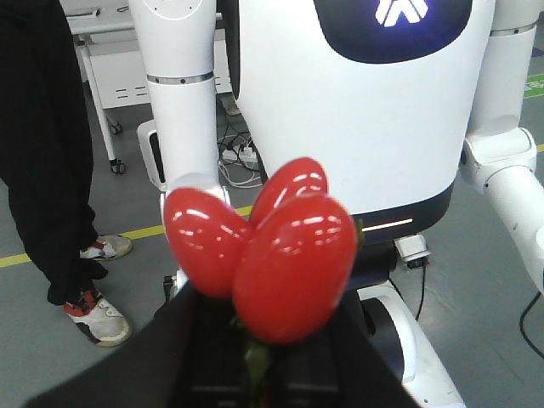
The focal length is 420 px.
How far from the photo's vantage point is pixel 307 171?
4.29 inches

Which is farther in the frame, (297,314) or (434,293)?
(434,293)

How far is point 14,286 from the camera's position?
1704 millimetres

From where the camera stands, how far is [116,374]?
71mm

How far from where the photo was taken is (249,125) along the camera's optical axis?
541 millimetres

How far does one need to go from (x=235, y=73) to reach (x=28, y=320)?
147.4cm

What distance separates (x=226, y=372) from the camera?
83mm

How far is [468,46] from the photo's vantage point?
0.449m

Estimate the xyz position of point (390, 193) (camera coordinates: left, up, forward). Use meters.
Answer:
(-0.161, -0.009, 0.520)

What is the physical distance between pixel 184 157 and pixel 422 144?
0.964ft

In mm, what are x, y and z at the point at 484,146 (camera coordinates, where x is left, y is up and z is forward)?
(-343, 60, 643)

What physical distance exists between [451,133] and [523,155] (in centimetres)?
19.9

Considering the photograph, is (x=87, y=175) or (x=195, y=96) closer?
(x=195, y=96)

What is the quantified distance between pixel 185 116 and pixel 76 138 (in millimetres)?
802

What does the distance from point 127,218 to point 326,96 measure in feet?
5.749

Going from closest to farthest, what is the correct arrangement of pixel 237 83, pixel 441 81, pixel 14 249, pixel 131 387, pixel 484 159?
1. pixel 131 387
2. pixel 441 81
3. pixel 237 83
4. pixel 484 159
5. pixel 14 249

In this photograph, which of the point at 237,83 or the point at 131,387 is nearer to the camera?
the point at 131,387

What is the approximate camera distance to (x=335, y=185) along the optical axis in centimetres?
50.1

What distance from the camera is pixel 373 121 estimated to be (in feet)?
1.514

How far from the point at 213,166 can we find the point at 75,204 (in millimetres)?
775

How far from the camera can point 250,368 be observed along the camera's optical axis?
8.5cm

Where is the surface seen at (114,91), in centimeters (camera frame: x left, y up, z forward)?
(75.8, 49.1, 218.5)

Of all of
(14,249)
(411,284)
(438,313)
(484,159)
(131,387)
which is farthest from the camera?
(14,249)
